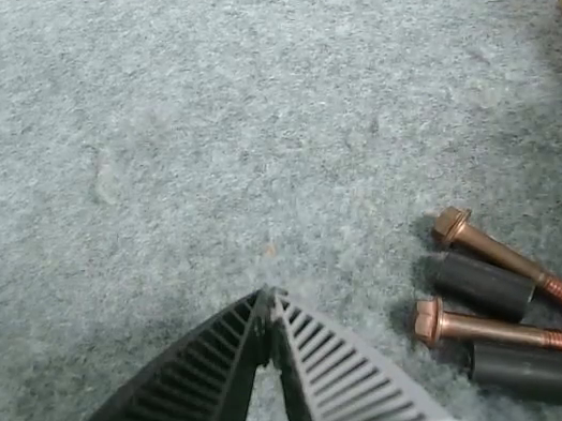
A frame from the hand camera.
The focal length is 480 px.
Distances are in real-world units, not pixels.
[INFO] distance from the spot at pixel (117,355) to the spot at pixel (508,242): 169 millimetres
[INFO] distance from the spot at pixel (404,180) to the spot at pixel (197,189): 102 millimetres
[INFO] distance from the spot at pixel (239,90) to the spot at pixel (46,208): 122 millimetres
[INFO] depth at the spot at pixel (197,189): 244 millimetres
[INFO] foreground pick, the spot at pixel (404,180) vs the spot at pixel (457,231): the spot at pixel (457,231)
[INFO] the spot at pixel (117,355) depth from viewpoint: 199 millimetres
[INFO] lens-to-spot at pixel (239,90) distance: 284 millimetres
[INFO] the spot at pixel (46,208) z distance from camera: 253 millimetres
